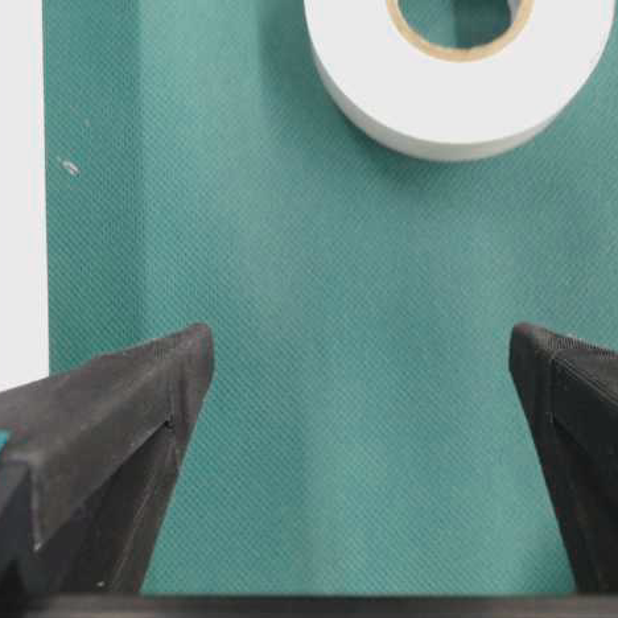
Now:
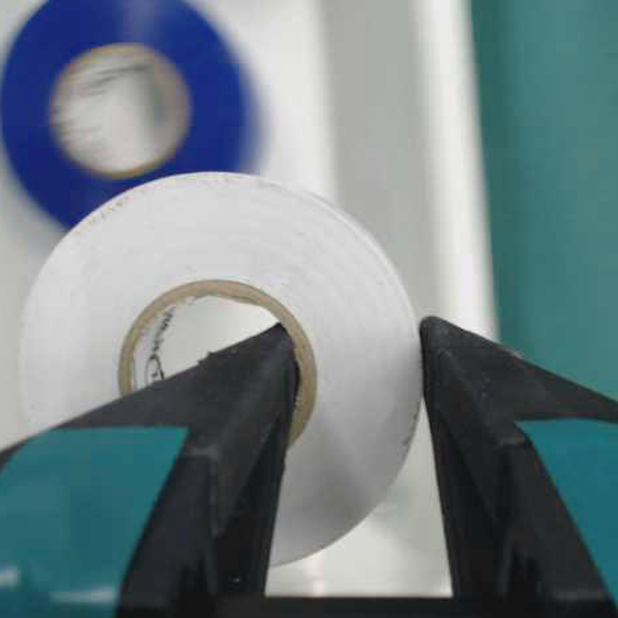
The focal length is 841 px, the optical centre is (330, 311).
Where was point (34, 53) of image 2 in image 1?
out of view
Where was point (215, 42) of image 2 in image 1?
out of view
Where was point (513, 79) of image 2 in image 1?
[138, 29]
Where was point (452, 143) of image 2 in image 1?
[13, 62]
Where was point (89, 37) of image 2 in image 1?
out of view
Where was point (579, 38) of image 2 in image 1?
out of view
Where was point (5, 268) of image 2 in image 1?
out of view
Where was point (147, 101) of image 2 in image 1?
out of view
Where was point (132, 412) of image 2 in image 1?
on the gripper
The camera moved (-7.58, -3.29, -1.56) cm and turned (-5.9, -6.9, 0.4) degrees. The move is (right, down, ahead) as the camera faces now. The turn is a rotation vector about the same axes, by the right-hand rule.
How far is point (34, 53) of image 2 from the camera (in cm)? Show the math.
Match in image 1: out of view, so can't triangulate
Estimated depth: about 23.3 cm
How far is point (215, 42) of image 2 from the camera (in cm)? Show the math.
Match in image 1: out of view, so can't triangulate
Estimated depth: about 23.0 cm
